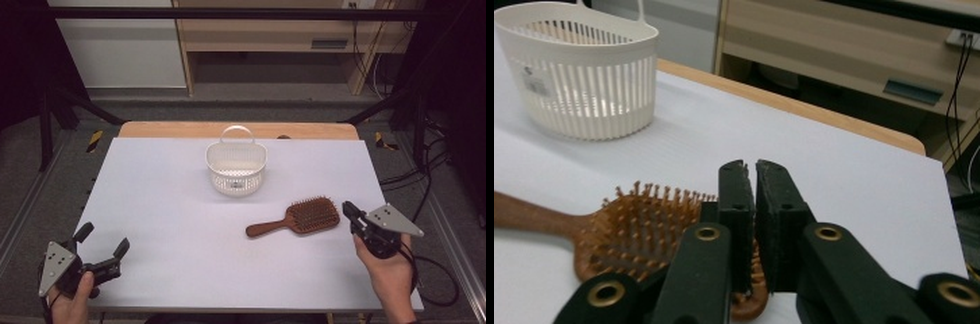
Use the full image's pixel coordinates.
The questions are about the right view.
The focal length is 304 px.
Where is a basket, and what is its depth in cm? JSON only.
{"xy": [580, 66], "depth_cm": 26.0}
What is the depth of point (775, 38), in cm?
138.1
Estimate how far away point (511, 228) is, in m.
0.214
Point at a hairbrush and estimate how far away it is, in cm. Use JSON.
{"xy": [639, 233], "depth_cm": 20.0}
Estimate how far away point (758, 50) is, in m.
1.446
